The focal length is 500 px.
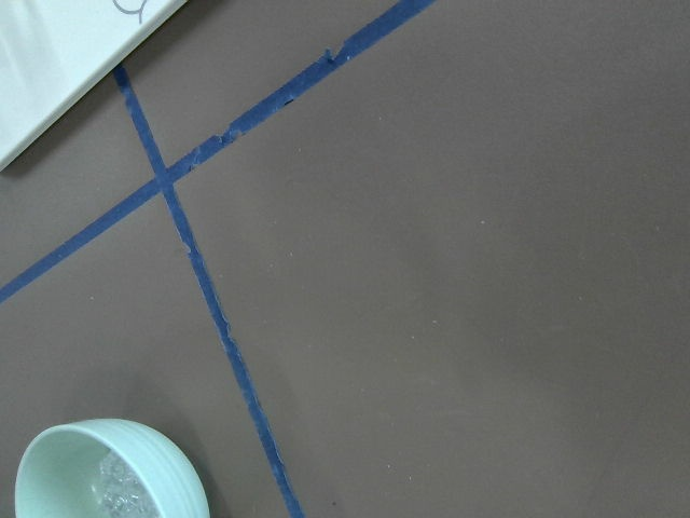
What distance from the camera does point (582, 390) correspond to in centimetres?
21.7

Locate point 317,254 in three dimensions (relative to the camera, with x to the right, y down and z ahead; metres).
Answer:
(-0.015, -0.002, 0.266)

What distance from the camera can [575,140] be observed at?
209mm

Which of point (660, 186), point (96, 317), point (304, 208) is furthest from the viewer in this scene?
point (96, 317)

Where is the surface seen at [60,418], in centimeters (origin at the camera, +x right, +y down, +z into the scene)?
(-21.5, 12.1, 37.4)

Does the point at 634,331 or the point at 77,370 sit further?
the point at 77,370

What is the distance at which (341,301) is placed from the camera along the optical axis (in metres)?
0.26

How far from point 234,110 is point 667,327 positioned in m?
0.24

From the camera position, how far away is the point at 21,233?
1.225 ft

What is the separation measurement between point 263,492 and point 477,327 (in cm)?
16.6

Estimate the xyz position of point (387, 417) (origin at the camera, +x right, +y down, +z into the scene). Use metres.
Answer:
(0.021, 0.082, 0.258)

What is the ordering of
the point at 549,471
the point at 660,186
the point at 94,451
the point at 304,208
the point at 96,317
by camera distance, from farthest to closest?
the point at 96,317, the point at 94,451, the point at 304,208, the point at 549,471, the point at 660,186

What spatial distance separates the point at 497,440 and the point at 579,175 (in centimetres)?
12.6

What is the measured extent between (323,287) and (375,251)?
0.118 ft

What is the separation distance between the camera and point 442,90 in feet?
0.76

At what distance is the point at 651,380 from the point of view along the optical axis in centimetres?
20.5

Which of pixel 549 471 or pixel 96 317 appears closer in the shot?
pixel 549 471

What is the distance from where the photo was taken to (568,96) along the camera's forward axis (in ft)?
0.68

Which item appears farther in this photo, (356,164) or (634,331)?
(356,164)

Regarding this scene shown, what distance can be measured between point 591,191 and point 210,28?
0.22m

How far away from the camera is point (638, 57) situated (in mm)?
197

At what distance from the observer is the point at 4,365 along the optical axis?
0.40 metres

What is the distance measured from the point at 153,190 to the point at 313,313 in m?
0.13
